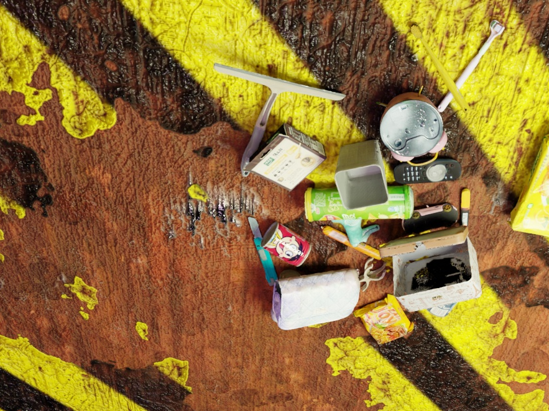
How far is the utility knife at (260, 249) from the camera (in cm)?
130.4
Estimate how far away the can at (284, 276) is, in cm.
135.9
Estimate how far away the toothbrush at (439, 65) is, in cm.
102.1
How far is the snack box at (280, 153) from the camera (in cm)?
110.9
